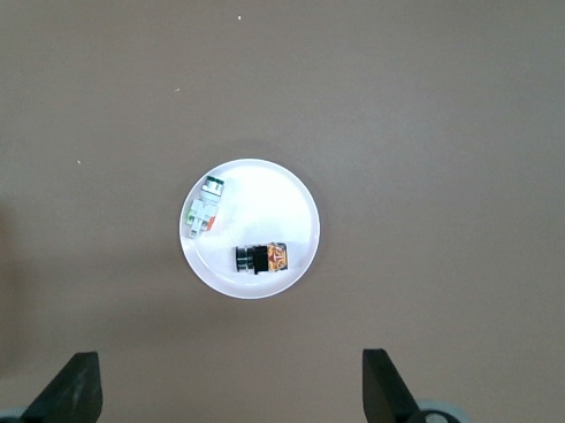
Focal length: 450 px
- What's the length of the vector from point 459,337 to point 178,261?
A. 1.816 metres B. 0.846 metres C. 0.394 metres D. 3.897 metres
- C
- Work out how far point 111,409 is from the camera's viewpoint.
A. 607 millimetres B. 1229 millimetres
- A
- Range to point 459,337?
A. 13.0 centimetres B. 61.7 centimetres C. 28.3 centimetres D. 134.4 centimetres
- B
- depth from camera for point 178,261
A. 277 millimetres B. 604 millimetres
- B
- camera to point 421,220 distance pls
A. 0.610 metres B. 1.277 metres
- A
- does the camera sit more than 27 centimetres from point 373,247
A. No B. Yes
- B
